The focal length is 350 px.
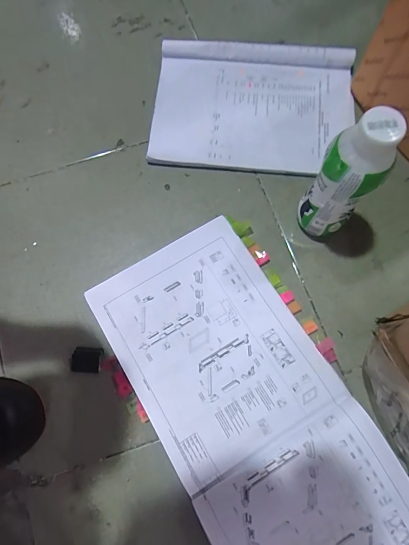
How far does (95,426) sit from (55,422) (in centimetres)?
5.0

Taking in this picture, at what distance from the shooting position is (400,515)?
0.373 meters

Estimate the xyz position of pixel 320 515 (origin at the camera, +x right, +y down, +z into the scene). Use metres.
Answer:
(0.121, 0.253, 0.362)

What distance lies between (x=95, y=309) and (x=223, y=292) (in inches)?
6.42

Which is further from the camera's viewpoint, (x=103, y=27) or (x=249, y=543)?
(x=103, y=27)

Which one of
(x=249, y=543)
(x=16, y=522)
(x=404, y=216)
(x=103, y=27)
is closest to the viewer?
(x=249, y=543)

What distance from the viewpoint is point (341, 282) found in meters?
0.456

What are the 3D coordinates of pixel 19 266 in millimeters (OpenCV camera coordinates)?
(-252, -8, 477)

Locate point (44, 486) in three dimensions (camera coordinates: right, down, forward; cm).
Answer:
(-18.7, 24.9, 40.7)

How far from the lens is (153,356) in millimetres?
426

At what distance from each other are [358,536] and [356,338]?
8.23 inches

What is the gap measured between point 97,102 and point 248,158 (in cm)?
24.8

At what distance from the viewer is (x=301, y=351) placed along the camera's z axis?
0.418m

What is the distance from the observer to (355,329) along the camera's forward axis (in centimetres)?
44.0

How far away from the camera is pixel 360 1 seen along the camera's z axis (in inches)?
21.86

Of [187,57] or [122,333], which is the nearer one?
[122,333]

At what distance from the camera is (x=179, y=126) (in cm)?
52.1

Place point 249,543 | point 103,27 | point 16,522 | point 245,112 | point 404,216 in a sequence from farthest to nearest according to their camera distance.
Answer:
point 103,27 > point 245,112 > point 404,216 > point 16,522 > point 249,543

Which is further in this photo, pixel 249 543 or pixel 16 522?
pixel 16 522

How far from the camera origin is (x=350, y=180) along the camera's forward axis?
340 mm

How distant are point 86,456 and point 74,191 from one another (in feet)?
1.152

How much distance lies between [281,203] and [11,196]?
0.388 meters

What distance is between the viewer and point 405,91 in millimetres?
434
